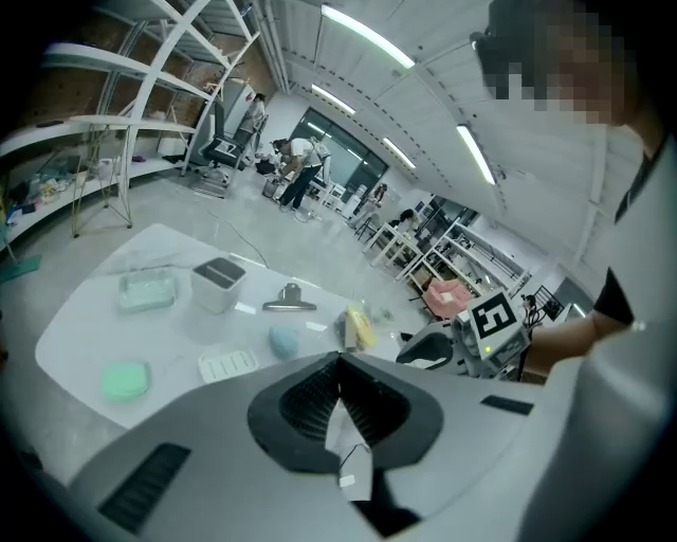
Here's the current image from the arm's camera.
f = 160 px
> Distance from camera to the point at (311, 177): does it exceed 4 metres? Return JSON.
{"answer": false}
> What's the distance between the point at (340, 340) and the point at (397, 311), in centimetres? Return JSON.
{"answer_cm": 176.9}
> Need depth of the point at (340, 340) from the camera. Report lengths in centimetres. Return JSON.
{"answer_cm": 47.8}
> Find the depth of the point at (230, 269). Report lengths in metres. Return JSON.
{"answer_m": 0.365}
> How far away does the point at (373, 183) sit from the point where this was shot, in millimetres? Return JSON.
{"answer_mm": 4701}
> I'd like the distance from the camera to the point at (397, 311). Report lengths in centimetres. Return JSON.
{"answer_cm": 202.6}
